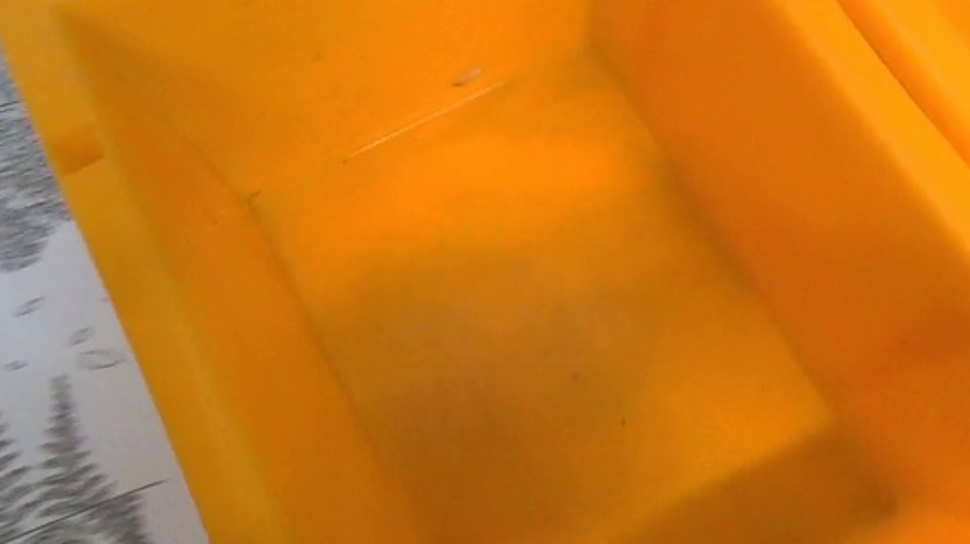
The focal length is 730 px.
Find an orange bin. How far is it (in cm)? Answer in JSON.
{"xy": [599, 347], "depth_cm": 17.9}
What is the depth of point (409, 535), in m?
0.16
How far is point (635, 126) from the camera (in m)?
0.19
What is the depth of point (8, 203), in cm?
18.7
